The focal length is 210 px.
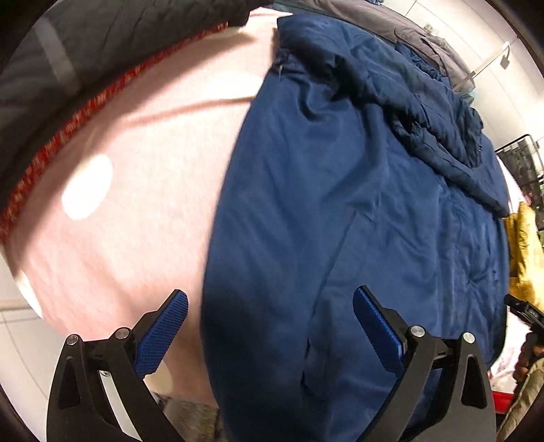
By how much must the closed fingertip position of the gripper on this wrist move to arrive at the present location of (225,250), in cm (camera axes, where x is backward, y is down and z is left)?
(-2.8, -1.8, 3.5)

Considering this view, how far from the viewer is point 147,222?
0.514 feet

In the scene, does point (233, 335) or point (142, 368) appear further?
point (233, 335)

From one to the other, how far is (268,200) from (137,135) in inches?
6.05

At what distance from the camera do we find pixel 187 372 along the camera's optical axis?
5.42 inches

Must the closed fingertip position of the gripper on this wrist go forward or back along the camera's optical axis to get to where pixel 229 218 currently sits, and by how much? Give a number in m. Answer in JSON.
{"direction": "forward", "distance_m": 0.034}

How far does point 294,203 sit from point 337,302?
9.0cm

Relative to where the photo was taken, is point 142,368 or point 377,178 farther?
point 377,178

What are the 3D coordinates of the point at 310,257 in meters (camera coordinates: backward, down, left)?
(-0.166, 0.023, -0.032)

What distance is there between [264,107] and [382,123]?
0.138 m

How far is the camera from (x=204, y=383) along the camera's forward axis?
0.138m

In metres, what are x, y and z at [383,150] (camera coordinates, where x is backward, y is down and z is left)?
(-0.187, -0.083, -0.119)

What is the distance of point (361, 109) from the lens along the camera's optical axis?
0.685 ft

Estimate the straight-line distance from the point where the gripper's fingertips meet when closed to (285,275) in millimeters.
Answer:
31

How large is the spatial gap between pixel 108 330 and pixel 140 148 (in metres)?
0.176

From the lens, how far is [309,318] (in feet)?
0.509

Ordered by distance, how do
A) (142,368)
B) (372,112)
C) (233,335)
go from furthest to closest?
(372,112) → (233,335) → (142,368)

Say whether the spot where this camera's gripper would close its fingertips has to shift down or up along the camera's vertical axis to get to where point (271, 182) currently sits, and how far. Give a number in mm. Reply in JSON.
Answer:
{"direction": "up", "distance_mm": 74}

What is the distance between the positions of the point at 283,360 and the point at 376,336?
9.3 cm

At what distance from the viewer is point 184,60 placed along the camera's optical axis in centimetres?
19.9

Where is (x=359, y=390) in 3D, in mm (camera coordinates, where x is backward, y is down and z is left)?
(-141, 154, -84)

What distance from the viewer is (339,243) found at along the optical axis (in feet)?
0.562

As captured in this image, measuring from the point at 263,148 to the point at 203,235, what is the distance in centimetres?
9.3

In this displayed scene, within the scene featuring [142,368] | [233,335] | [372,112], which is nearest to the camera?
[142,368]

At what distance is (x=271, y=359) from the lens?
5.53 inches

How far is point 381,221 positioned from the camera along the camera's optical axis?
18.2cm

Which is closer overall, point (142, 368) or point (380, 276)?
point (142, 368)
